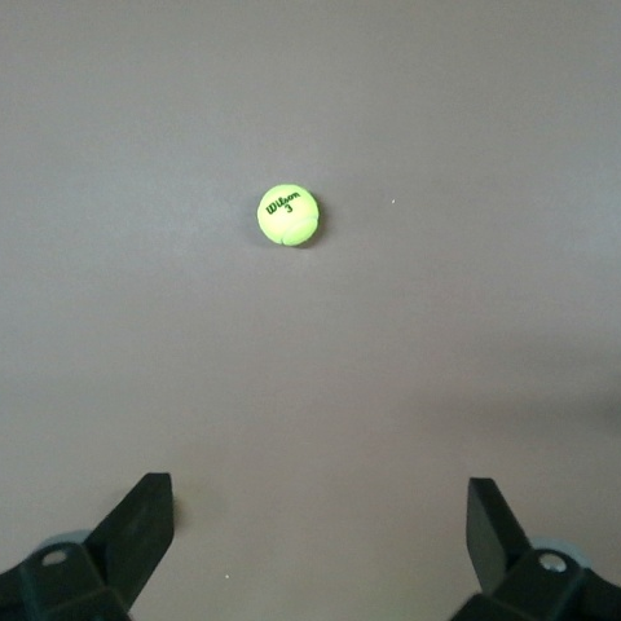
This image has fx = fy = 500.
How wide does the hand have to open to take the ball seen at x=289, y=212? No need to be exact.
The ball seen at x=289, y=212: about 3 in.
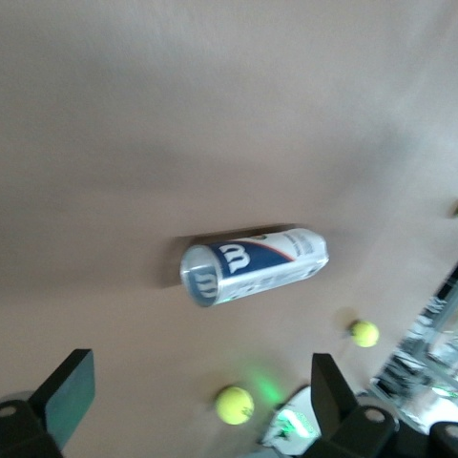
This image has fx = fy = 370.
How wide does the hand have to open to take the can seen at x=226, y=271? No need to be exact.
The can seen at x=226, y=271: about 3 in.
